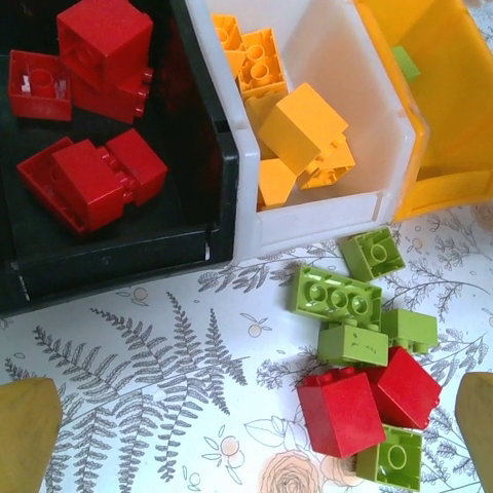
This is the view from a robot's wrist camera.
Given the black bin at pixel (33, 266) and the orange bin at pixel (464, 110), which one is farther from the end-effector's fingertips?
orange bin
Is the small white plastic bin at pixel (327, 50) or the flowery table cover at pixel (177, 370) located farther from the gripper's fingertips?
small white plastic bin
